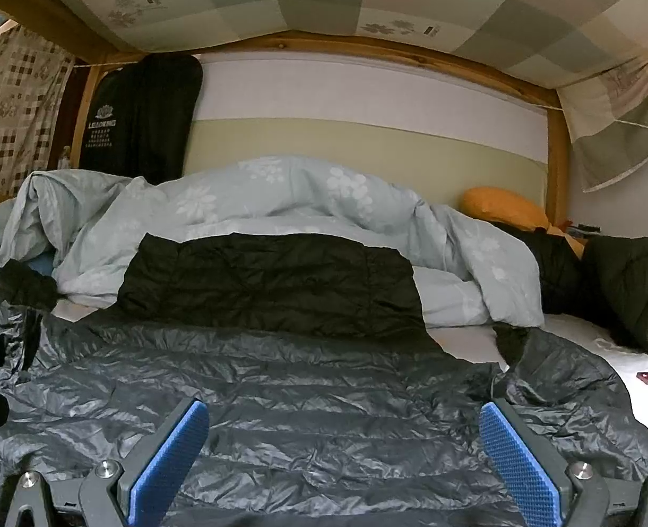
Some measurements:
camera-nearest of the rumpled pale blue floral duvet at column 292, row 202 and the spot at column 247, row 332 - the spot at column 247, row 332
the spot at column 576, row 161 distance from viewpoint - 0.921 m
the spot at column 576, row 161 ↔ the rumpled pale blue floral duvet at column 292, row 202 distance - 1.069 m
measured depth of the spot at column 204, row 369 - 0.318 m
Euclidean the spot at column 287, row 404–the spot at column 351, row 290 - 0.278 m
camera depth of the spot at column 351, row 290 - 0.524 m
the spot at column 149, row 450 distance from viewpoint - 0.073 m
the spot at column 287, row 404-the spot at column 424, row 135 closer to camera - the spot at column 287, row 404
